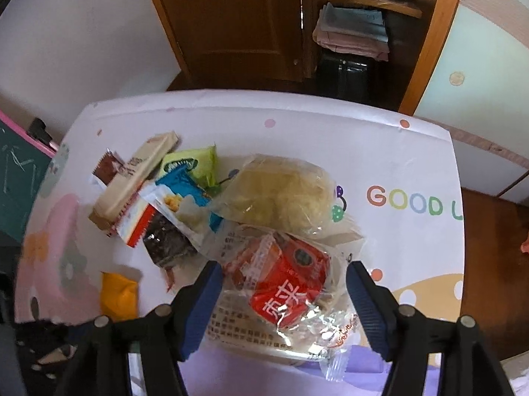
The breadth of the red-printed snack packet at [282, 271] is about 46mm.
